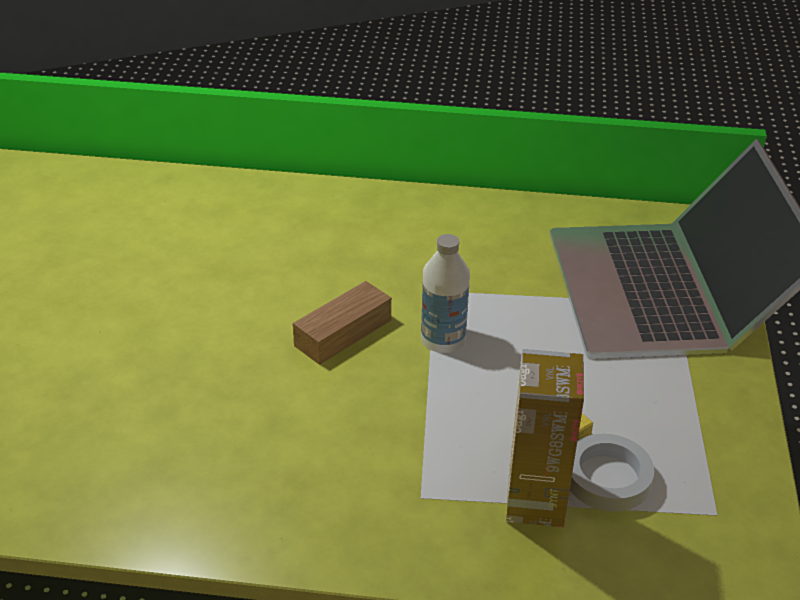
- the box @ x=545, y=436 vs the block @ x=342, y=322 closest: The box
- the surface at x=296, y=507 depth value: 140 cm
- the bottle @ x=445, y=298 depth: 156 cm
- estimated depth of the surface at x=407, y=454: 147 cm
